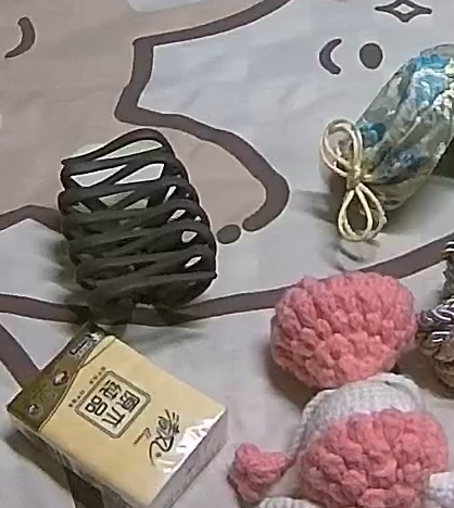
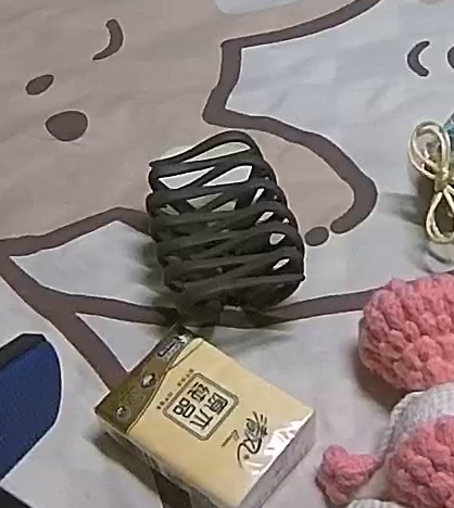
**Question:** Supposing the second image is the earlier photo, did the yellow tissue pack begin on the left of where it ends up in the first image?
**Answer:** no

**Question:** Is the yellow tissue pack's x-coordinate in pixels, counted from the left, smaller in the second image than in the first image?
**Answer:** no

